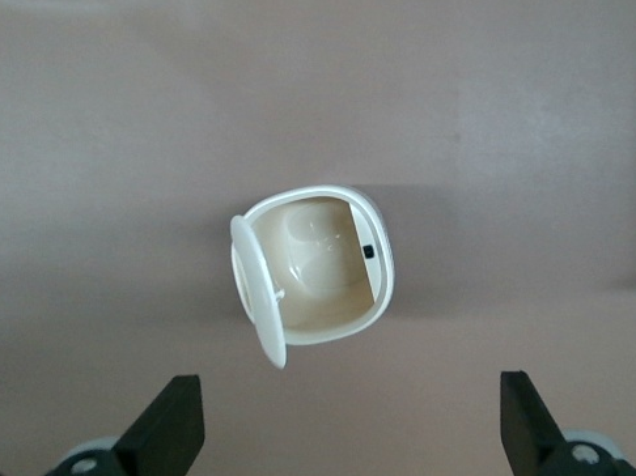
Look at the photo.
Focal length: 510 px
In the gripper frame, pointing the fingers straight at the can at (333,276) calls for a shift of 0.05 meters to the left and 0.08 meters down.
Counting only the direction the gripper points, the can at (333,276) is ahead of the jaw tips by 0.37 meters.
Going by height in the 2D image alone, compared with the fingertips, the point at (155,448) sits lower.
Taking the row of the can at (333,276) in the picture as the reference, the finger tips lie below it.
